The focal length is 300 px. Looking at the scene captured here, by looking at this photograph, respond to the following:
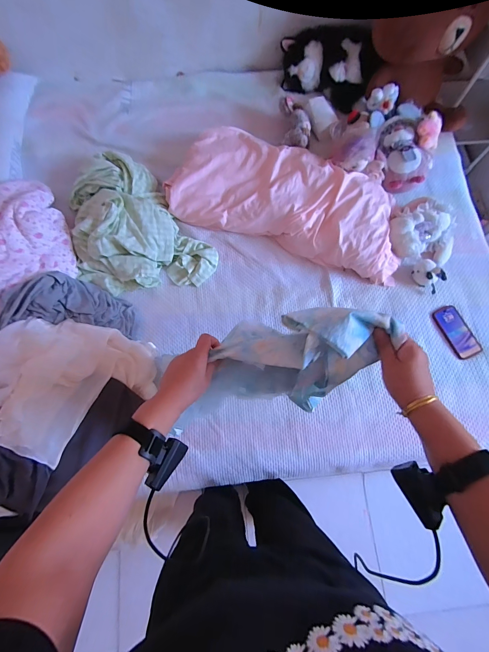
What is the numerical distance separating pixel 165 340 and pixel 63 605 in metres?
0.746

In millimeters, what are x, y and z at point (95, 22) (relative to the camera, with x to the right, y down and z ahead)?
(-553, -1129, 1105)

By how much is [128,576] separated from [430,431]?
1361 mm

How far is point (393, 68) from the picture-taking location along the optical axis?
1.116m

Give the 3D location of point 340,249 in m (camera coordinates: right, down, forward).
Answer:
(0.311, -0.249, 0.963)

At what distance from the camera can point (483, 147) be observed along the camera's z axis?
155.9cm

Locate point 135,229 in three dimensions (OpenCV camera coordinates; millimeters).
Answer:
(-346, -306, 949)

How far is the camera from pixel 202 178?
102.9cm

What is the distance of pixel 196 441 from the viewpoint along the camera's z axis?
86.4 cm

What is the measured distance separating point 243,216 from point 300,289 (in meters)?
0.316

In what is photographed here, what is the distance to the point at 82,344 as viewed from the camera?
0.853 meters

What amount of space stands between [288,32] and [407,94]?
548mm

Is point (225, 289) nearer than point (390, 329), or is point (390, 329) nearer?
point (390, 329)

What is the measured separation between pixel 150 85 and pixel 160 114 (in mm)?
170

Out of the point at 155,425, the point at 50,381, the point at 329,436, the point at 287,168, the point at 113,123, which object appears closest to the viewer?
the point at 155,425

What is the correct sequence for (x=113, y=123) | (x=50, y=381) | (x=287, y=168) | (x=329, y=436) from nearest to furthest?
(x=50, y=381)
(x=329, y=436)
(x=287, y=168)
(x=113, y=123)

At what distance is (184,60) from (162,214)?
0.754 m

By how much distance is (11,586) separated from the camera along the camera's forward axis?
25.4 centimetres

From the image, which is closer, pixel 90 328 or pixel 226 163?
pixel 90 328

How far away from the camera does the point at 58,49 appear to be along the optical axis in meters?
1.148

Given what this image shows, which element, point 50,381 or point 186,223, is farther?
point 186,223

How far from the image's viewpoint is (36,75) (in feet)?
3.909

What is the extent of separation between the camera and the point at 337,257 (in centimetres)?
98.6
